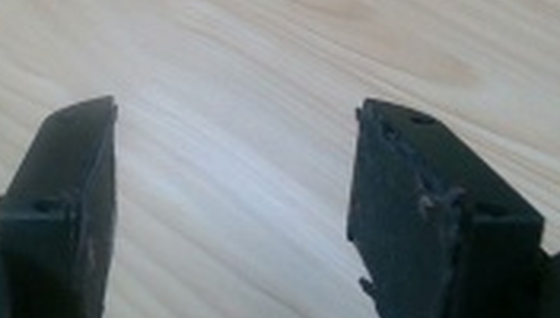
Which lies at the greater depth: the surface at (475,259) or the surface at (545,74)?
A. the surface at (475,259)
B. the surface at (545,74)
=> B. the surface at (545,74)
distance from camera to the surface at (555,141)?
A. 10cm
B. 7cm
C. 22cm
D. 15cm
=> C. 22cm
Tell me the depth offset from the surface at (313,297) to the surface at (447,84).
A. 1cm
B. 7cm
C. 4cm
D. 2cm
=> C. 4cm
what depth is the surface at (389,58) at
A. 24cm
B. 17cm
=> A. 24cm
the camera and the surface at (268,106) less than 10cm apart?
A. No
B. Yes
=> A. No
